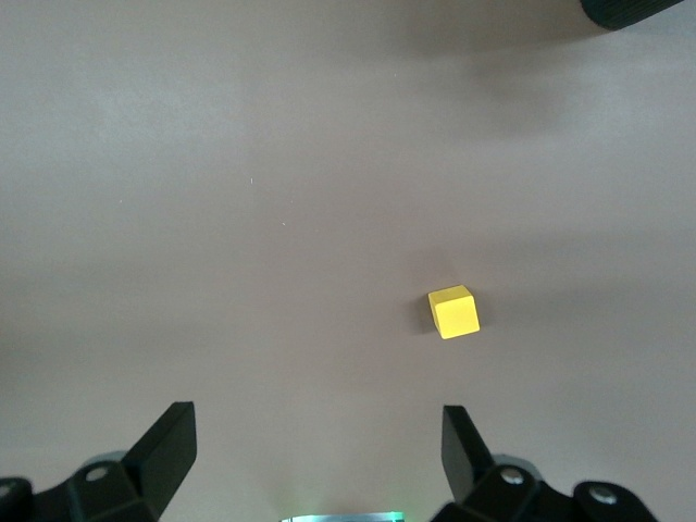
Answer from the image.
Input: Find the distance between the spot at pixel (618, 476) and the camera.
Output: 63.9 cm
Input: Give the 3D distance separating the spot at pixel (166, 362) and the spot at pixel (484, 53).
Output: 58.1 cm
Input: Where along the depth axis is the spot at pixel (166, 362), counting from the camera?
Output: 59.4 cm
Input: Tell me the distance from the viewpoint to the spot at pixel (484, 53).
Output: 49.5 cm
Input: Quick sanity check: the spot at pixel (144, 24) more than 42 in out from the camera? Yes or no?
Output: no
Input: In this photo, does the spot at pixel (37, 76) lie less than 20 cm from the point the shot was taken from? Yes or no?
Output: no
